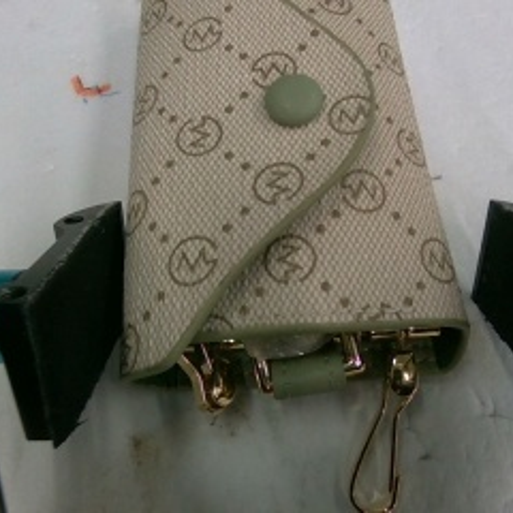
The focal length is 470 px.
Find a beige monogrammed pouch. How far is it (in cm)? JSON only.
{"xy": [287, 242], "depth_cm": 7.5}
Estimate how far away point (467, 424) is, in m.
0.09
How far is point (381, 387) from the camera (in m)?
0.09
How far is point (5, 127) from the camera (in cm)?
11.9
